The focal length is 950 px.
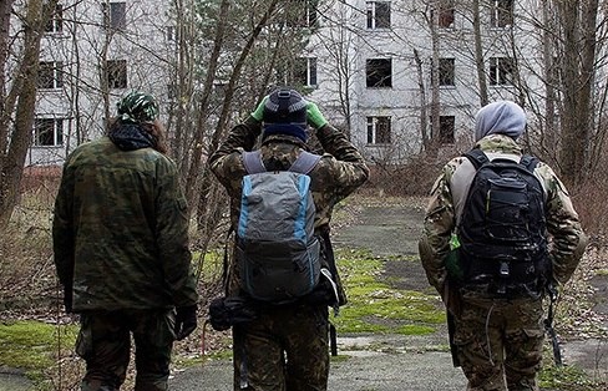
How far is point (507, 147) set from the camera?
485 centimetres

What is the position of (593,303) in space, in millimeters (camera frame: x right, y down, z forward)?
(3501, 1302, 11438)

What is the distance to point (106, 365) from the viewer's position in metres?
5.03

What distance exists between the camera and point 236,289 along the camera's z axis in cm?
471

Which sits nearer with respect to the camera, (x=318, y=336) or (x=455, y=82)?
(x=318, y=336)

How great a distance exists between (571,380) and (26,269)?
7508mm

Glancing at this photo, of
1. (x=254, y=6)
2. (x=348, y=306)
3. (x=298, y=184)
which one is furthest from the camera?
(x=254, y=6)

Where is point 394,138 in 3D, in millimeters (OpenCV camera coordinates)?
(3934, -2467, 41377)

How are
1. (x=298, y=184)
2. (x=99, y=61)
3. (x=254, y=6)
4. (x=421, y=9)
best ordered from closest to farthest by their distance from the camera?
(x=298, y=184) → (x=254, y=6) → (x=99, y=61) → (x=421, y=9)

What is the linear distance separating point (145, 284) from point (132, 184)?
1.72 ft

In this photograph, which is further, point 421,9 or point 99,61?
point 421,9

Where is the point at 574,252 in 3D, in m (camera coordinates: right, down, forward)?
(1.39, 0.29, 4.87)

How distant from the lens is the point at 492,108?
498cm

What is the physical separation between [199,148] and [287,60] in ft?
24.5

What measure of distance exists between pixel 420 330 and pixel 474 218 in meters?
5.52

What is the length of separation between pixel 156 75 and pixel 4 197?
80.3ft

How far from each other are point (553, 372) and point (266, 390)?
3.75 meters

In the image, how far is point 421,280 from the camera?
14.1 m

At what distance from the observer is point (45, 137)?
41.4 meters

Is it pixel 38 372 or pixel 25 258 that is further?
pixel 25 258

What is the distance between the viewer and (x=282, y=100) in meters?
4.78

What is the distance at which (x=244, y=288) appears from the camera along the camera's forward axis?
15.0 feet

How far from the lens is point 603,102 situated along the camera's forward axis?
18.2 meters
